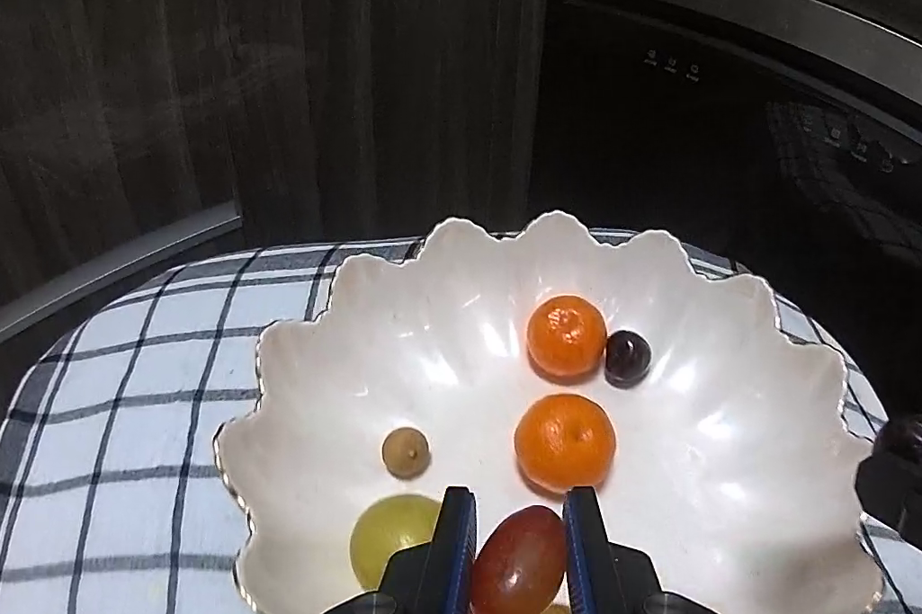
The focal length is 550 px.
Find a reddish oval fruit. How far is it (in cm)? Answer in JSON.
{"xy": [518, 568], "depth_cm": 10.8}
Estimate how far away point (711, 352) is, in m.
0.296
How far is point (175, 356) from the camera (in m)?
0.306
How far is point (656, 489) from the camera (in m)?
0.265
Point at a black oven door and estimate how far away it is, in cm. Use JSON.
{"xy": [795, 184], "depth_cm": 45.8}
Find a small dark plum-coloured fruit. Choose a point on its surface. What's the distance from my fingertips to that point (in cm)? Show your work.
Where the fingertips would meet: at (515, 508), depth ≈ 13.1 cm
Small dark plum-coloured fruit: at (626, 357), depth ≈ 29.8 cm
Forward = object depth - fingertip depth = 29.8 - 13.1 = 16.7 cm
Right of the fingertips ≈ 6.0 cm
Down from the fingertips ≈ -3.9 cm
Straight-line distance = √(forward² + right² + down²) = √(16.7² + 6.0² + (-3.9)²) = 18.2 cm
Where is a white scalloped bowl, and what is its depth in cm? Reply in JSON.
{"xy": [759, 400], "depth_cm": 27.3}
